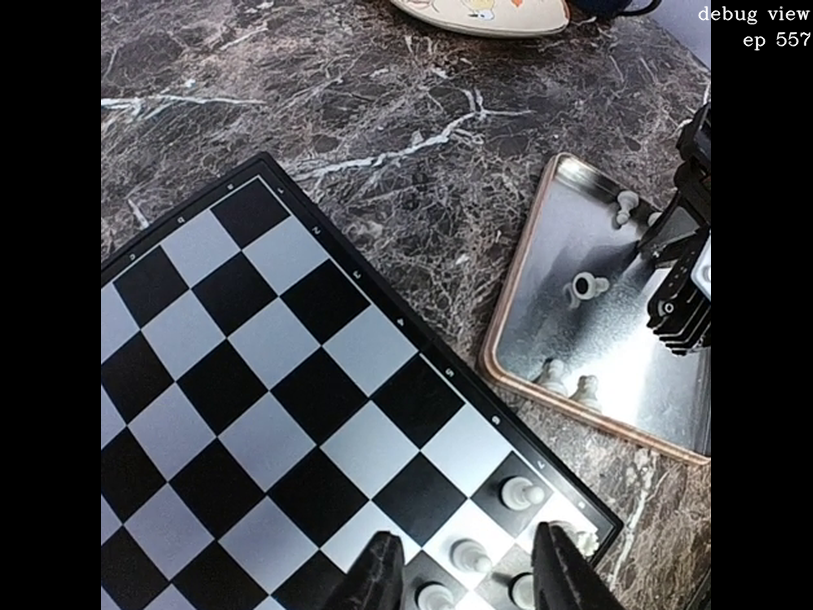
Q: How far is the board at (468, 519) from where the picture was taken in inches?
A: Approximately 7.4 inches
